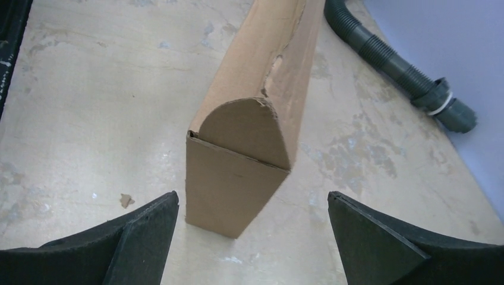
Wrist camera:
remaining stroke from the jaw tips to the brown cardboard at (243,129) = 0.8 centimetres
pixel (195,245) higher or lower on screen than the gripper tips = lower
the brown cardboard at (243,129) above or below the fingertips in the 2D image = above
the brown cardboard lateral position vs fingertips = left: 0.4 centimetres
